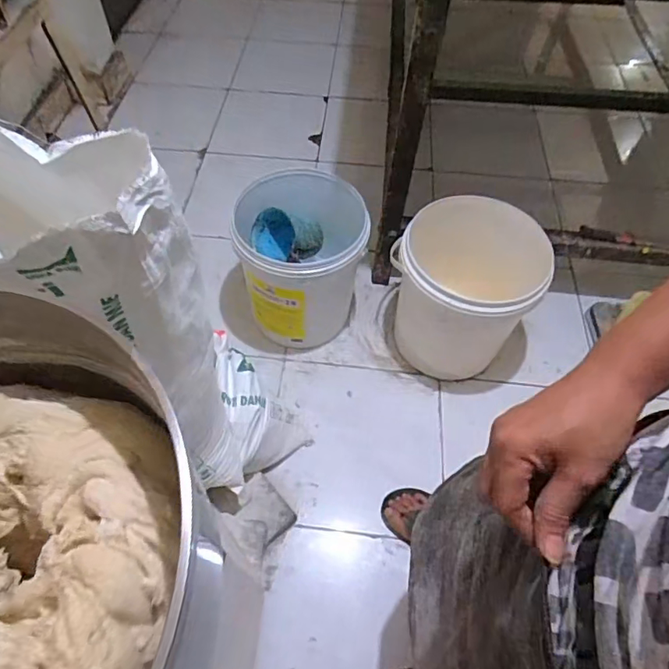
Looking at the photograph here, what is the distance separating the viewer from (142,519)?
0.49 metres

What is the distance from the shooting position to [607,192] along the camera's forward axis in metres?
1.89

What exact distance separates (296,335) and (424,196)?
33.90 inches

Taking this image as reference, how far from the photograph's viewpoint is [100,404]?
561 mm

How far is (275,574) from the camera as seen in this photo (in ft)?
3.57

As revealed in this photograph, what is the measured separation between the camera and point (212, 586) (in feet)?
3.41

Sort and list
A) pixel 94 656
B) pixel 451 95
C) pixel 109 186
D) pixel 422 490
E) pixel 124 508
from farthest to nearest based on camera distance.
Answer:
1. pixel 451 95
2. pixel 422 490
3. pixel 109 186
4. pixel 124 508
5. pixel 94 656

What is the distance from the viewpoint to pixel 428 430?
1.30 m

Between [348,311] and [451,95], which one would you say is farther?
[451,95]

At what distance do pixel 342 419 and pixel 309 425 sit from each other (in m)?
0.08

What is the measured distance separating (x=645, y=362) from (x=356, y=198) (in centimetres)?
102.6

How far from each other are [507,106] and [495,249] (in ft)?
2.95

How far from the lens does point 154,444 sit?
1.853ft

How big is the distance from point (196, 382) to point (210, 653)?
1.821 ft

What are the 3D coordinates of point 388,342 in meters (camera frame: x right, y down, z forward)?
(0.145, 0.019, 1.417)

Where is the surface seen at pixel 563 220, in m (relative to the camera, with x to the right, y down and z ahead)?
(0.834, -0.422, 1.906)

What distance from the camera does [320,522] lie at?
1.16 m

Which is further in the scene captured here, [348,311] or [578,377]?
[348,311]

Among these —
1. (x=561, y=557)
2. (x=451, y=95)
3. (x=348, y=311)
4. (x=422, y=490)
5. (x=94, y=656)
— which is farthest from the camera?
(x=451, y=95)

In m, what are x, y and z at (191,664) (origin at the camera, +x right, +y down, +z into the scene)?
(-0.263, 0.599, 0.973)

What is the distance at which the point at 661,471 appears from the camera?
0.946 feet

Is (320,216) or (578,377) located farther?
(320,216)

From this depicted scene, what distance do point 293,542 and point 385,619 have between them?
0.23m
